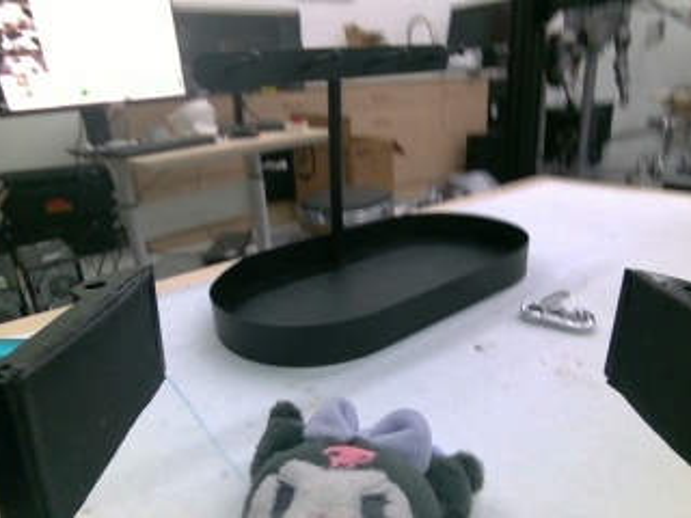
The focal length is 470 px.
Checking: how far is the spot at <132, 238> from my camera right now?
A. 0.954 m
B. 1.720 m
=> B
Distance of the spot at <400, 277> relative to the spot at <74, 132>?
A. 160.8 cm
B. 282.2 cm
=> B
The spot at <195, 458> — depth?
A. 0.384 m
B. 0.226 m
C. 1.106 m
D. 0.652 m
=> B
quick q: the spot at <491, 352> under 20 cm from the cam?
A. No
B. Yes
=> A
